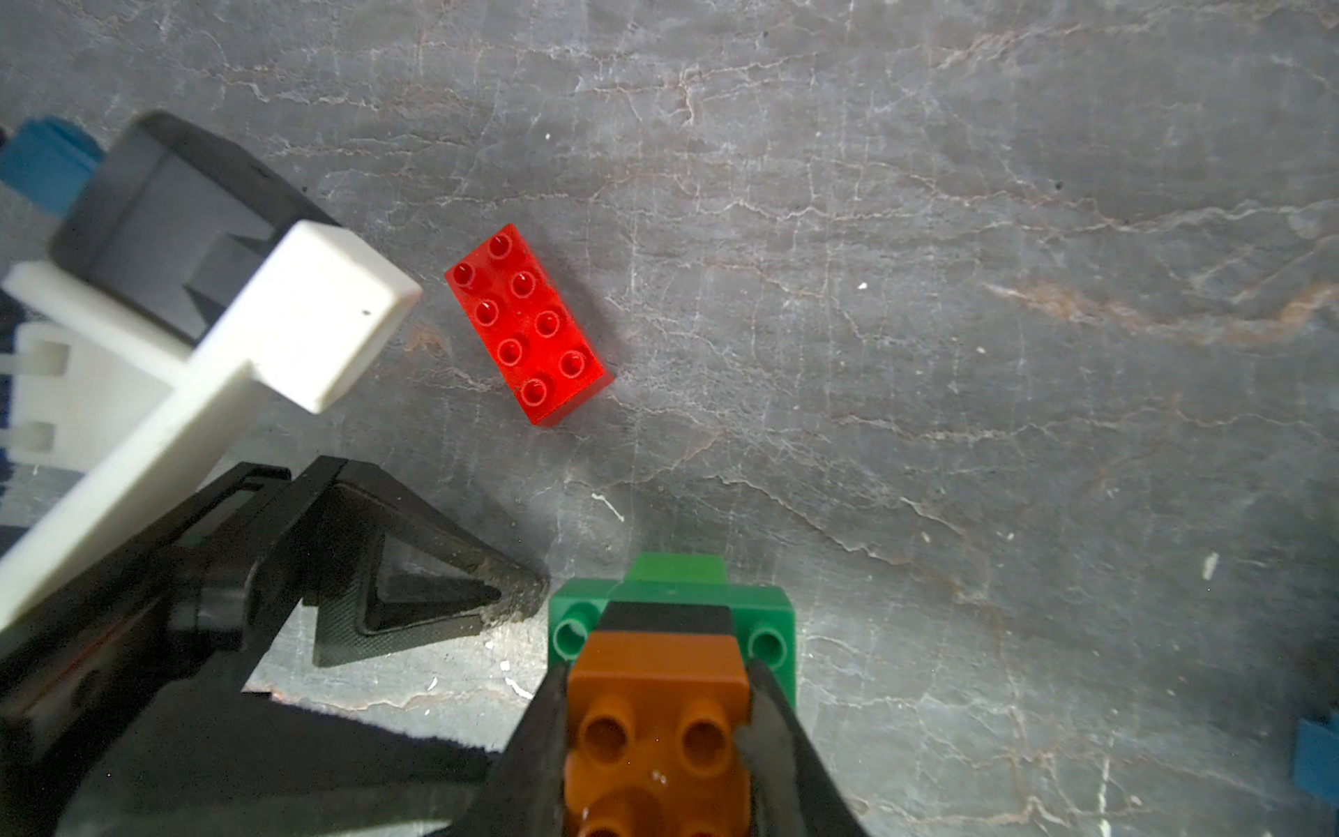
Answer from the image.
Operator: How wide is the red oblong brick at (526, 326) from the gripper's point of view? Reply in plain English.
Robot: Around 0.032 meters across.
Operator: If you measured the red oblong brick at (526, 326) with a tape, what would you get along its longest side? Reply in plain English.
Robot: It's about 0.066 meters long.
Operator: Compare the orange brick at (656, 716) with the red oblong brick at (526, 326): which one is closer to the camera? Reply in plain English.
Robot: the orange brick
